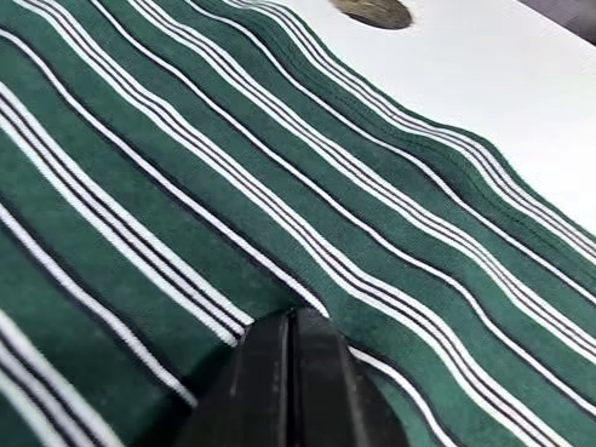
The camera's distance to pixel (207, 167) is greater than its distance to pixel (95, 400) by 46 mm.
The distance from pixel (207, 167) to pixel (560, 354) is 127 mm.
The depth of pixel (560, 354) is 108 mm.
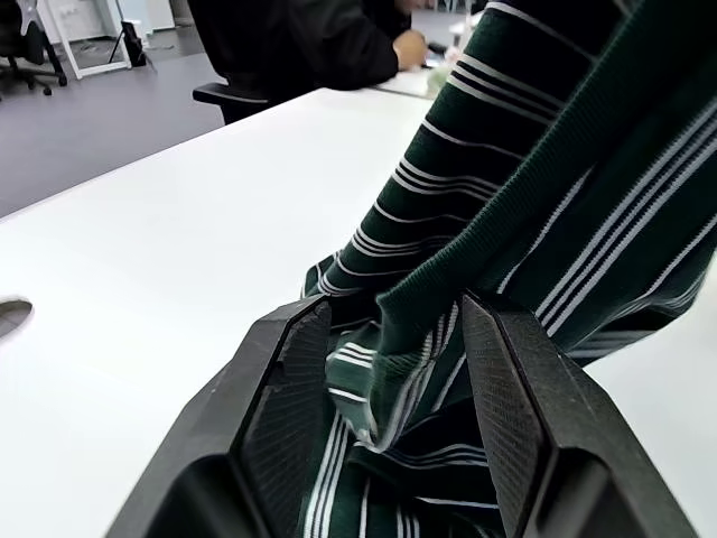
The camera's distance to pixel (383, 84) is greater than its distance to pixel (305, 373) by 677 mm.
The distance from pixel (383, 84) to pixel (605, 71) is 791 mm.
The depth of pixel (625, 91) is 73 mm.
